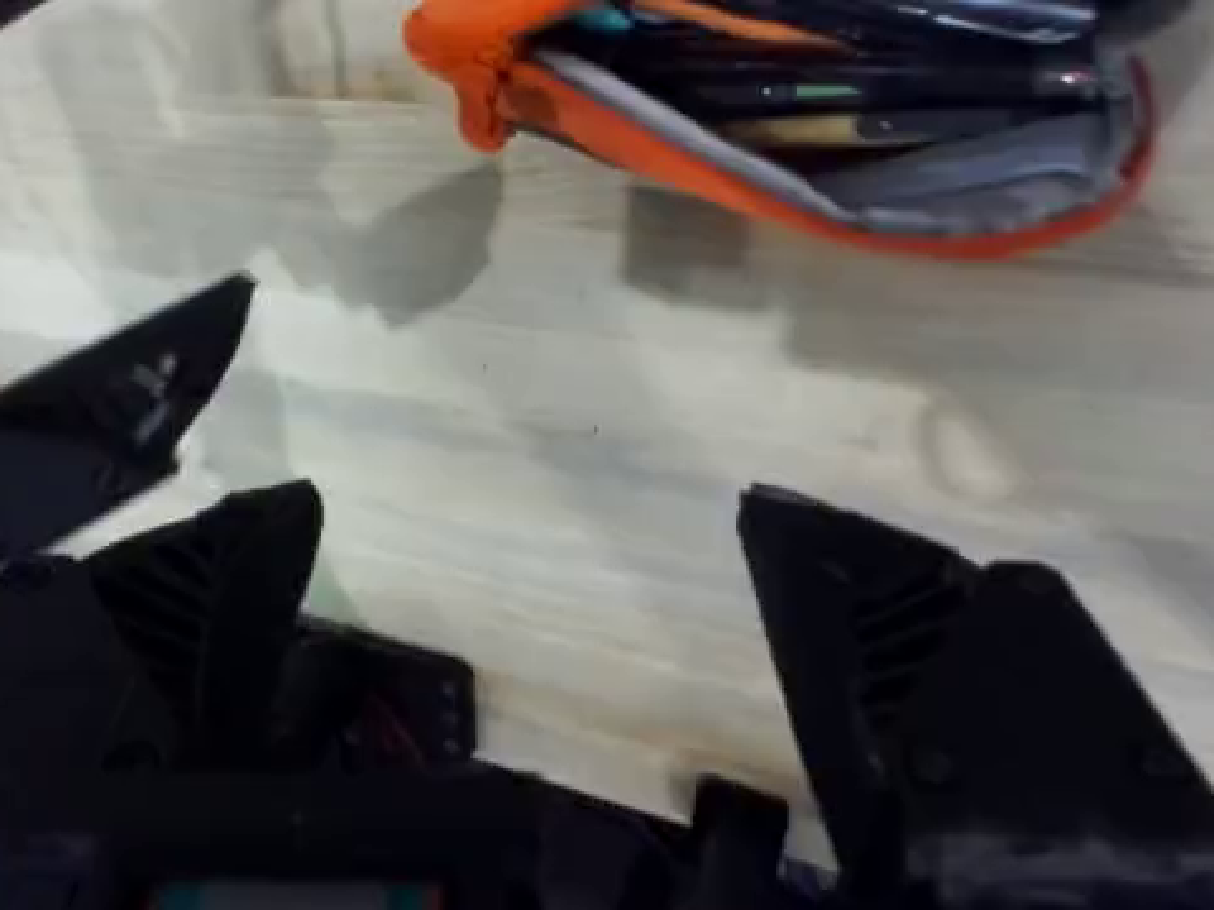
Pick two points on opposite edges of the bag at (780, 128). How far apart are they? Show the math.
True size ~ 20.0 cm
Endpoints: (459, 128), (1157, 128)
Apparent size = 1157 - 459 = 698 px
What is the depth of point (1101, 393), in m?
0.328
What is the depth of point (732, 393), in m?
0.385
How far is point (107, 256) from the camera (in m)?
0.494
